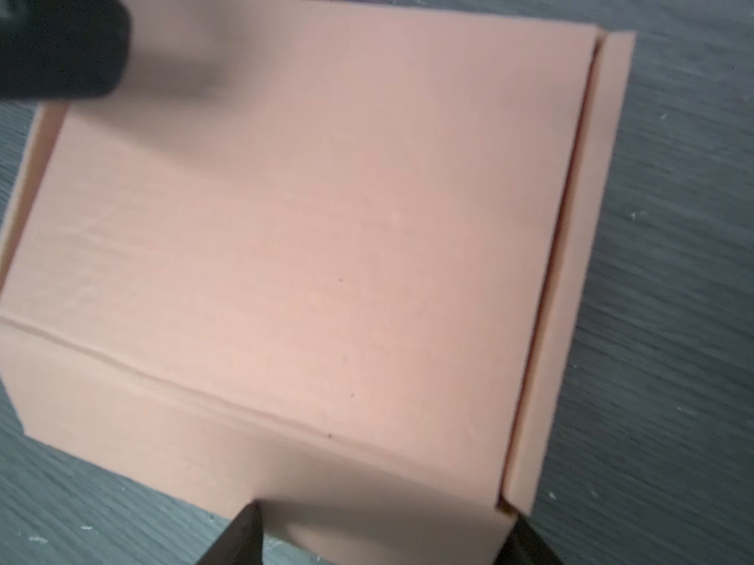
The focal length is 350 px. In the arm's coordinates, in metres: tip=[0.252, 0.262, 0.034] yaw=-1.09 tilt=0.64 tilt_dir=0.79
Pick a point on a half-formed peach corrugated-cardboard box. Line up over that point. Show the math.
Half-formed peach corrugated-cardboard box: pixel (276, 309)
Where the gripper would land: (374, 519)
Offset right in the image ≈ -0.017 m
Offset up in the image ≈ 0.049 m
Image right, in the arm's axes = (cos(yaw), sin(yaw)) = (cos(-1.09), sin(-1.09)) = (0.462, -0.887)
Image up, in the arm's axes = (-sin(yaw), cos(yaw)) = (0.887, 0.462)
Move = offset right * image right + offset up * image up = -0.017 * (0.462, -0.887) + 0.049 * (0.887, 0.462) = (0.036, 0.038) m
New position = tip + move = (0.252, 0.262) + (0.036, 0.038) = (0.288, 0.300) m
Length of the move = sqrt(0.036^2 + 0.038^2) = 0.052 m
Lined up already (within 0.02 m)? 0.052 >= 0.02, so no
